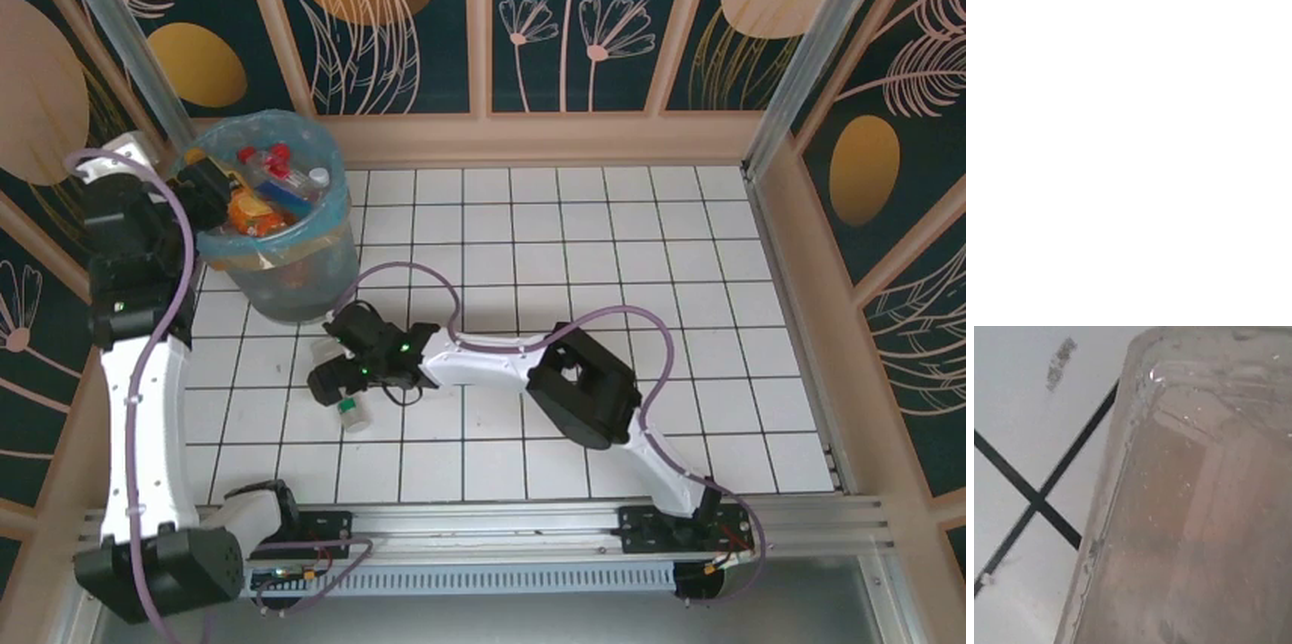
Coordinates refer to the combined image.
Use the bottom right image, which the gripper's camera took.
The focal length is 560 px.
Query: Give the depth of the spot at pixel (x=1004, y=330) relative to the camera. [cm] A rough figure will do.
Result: I'd estimate 20 cm.
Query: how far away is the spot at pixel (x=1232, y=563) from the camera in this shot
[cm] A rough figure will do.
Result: That's 13 cm.
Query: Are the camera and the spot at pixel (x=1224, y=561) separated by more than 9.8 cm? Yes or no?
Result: yes
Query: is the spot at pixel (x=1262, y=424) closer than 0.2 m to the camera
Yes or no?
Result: yes
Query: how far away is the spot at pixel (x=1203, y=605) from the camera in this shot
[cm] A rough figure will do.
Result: Roughly 13 cm.
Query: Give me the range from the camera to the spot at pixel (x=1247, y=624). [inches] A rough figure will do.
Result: I'd estimate 5 in.
